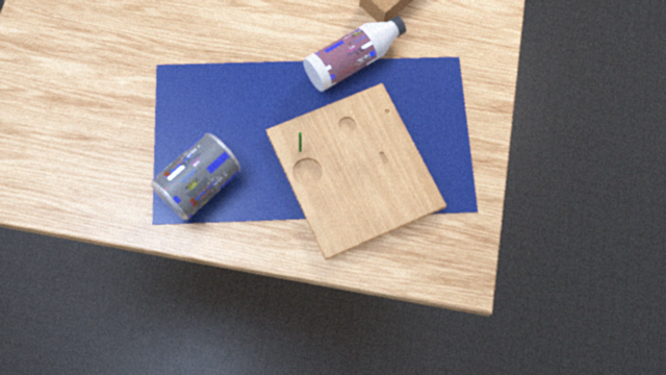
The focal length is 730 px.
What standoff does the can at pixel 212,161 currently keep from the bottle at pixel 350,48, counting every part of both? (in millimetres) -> Around 176 mm
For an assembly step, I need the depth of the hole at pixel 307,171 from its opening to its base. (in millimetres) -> Around 7 mm
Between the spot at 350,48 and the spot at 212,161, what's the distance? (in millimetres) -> Around 273 mm
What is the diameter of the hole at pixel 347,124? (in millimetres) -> Around 27 mm
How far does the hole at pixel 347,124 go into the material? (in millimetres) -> Around 6 mm
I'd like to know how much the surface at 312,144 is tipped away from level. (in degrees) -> Around 0°
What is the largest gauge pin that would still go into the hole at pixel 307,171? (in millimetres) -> Around 44 mm
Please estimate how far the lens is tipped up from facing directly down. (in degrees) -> Around 19°
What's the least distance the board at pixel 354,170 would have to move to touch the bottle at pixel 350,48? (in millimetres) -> Around 23 mm
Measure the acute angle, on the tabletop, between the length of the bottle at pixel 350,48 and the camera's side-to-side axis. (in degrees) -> Around 34°
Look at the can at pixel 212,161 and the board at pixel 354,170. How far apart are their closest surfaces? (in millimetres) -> Around 61 mm
